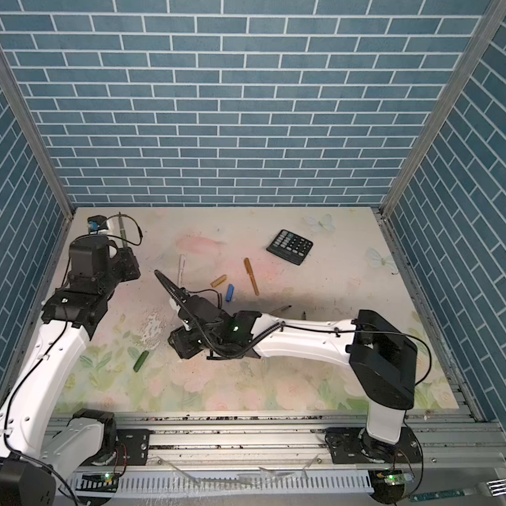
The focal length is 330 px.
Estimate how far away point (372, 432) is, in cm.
63.4
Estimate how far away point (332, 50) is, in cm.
84.7
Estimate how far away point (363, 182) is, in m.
1.188
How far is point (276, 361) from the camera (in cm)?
88.1
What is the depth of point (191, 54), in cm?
85.3
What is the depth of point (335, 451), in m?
0.743
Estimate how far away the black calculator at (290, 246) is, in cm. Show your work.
Actual size ≈ 11.6 cm
Edge pixels: (274, 238), (306, 254)
Size in pixels = √((306 − 274)² + (254 − 238)²) = 36 px
Distance = focal length × actual size / size in pixels = 330 × 11.6 / 36 = 106.3 cm
